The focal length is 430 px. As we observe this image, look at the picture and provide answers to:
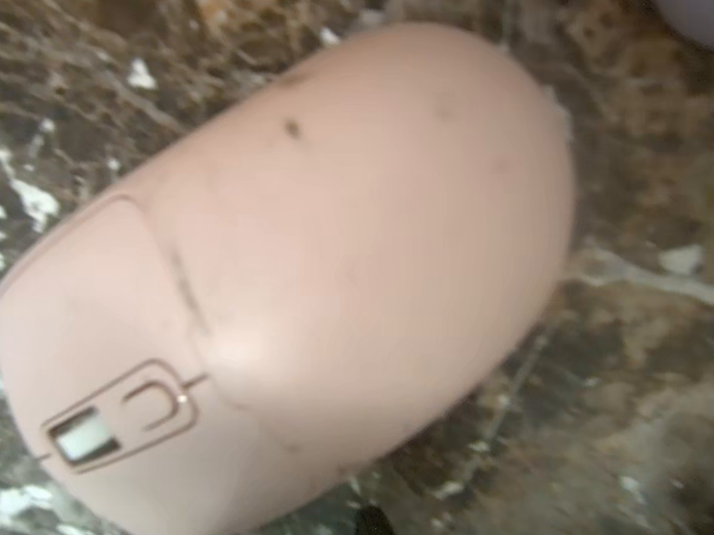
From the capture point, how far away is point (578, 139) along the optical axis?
88mm

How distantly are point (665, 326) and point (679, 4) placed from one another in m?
0.054

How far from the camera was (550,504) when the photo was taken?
100mm

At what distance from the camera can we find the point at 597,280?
0.093 meters

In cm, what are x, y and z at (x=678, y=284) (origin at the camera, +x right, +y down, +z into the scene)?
(6.2, 0.4, 9.4)

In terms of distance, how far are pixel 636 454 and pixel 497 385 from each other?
0.107 ft

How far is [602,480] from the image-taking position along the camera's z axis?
10.0 centimetres

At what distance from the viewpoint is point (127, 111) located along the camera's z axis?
8.3 cm

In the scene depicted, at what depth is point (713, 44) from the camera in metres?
0.082

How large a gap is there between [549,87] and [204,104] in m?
0.066

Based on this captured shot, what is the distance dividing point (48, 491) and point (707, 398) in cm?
15.1

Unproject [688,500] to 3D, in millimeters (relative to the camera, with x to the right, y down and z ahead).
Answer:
(70, 47, 101)

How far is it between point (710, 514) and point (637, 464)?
0.019 meters

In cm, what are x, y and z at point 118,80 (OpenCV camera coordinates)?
(-4.8, -3.5, 8.2)

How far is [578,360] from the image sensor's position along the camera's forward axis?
0.095m

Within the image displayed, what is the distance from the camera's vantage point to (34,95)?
3.21 inches

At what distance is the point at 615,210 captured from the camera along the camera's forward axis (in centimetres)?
9.1

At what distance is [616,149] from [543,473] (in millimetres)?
64
